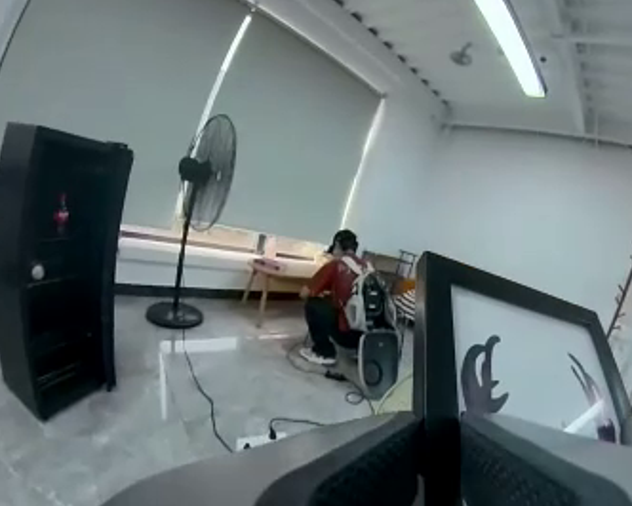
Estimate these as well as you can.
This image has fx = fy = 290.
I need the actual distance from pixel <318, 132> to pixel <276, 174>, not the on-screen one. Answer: 0.62 m.
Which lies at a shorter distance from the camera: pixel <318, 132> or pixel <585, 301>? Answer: Pixel <585, 301>.
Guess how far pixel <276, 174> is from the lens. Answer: 2.91 m.
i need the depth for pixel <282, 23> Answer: 2.45 m.
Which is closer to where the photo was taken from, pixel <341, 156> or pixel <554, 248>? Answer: Pixel <554, 248>.
